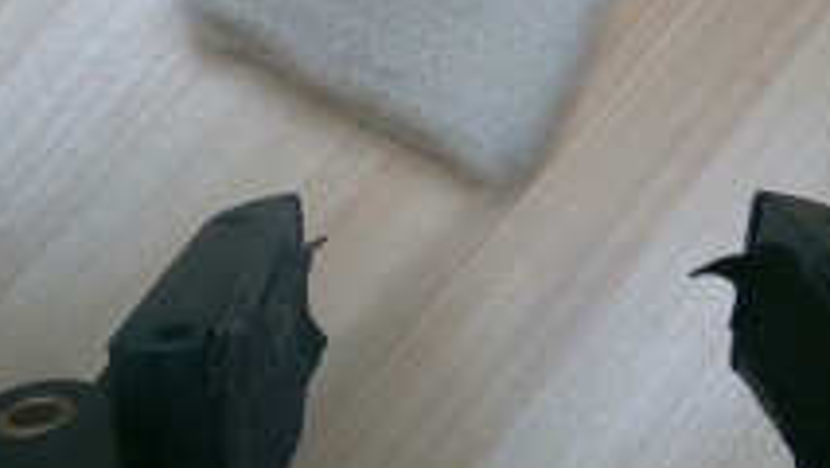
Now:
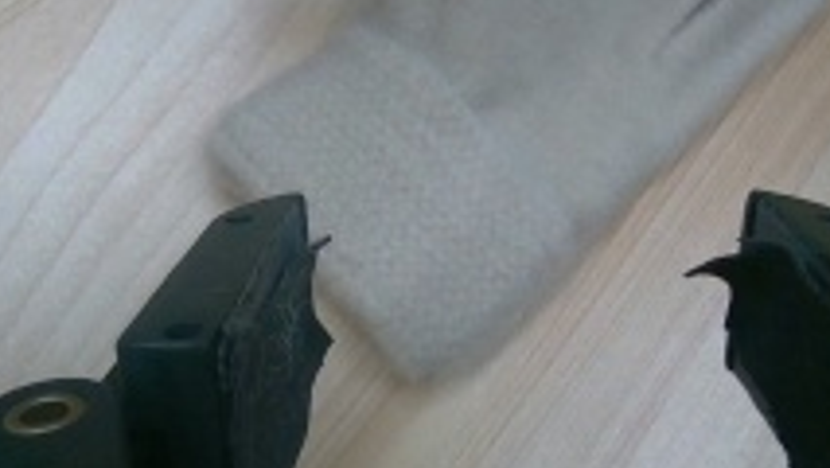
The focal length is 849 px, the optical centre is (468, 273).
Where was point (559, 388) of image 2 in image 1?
[542, 208]
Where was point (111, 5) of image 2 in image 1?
out of view
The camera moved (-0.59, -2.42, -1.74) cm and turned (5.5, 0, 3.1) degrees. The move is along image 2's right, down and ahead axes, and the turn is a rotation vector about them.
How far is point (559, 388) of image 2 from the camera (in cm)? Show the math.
Same point in image 1: (542, 208)
Lens distortion: small
Without the rotation = (542, 208) rotated by (-5.5, 0, -3.1) degrees = (540, 286)
Shift in y = 286 - 388 = -102 px
Pixels from centre = 286 - 273 = 13 px
Depth = (focal length * move down - pixels from centre * move ahead) / shift = (849 * (-2.42) - 13 * (-1.74)) / (-102) = (-2054.58 - (-22.62)) / (-102) = -2031.96 / (-102) = 19.9 cm
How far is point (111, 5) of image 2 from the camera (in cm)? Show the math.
Same point in image 1: out of view, so can't triangulate
Estimated depth ≈ 20.4 cm
